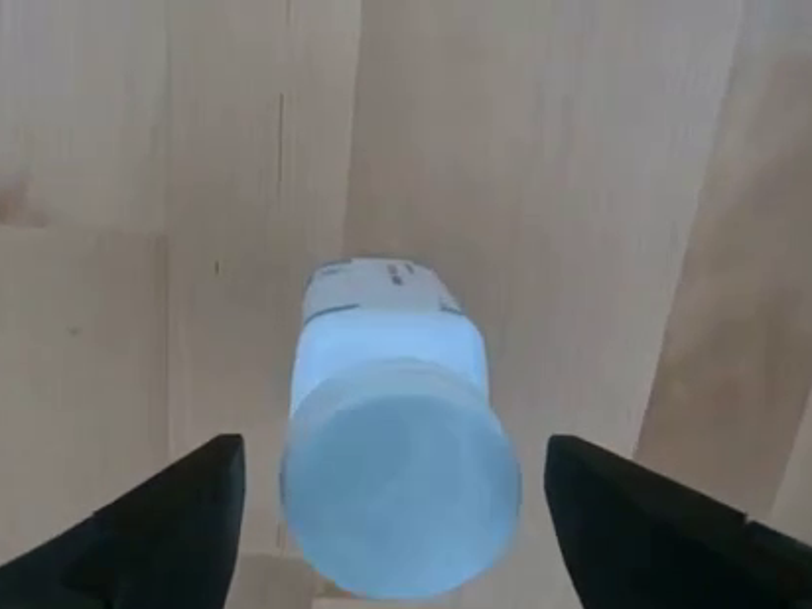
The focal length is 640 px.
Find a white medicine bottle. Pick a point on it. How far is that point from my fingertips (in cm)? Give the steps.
Where the fingertips would meet: pixel (397, 460), depth ≈ 10.9 cm
White medicine bottle: pixel (399, 473), depth ≈ 10.1 cm
Ahead = object depth − fingertip depth = 10.1 − 10.9 = -0.8 cm
Right of the fingertips ≈ 0.0 cm
Down from the fingertips ≈ 0.1 cm
Straight-line distance = √(ahead² + right² + down²) = √((-0.8)² + 0.0² + 0.1²) = 0.8 cm
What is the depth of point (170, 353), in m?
0.183
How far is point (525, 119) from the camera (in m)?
0.162
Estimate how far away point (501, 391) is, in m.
0.187
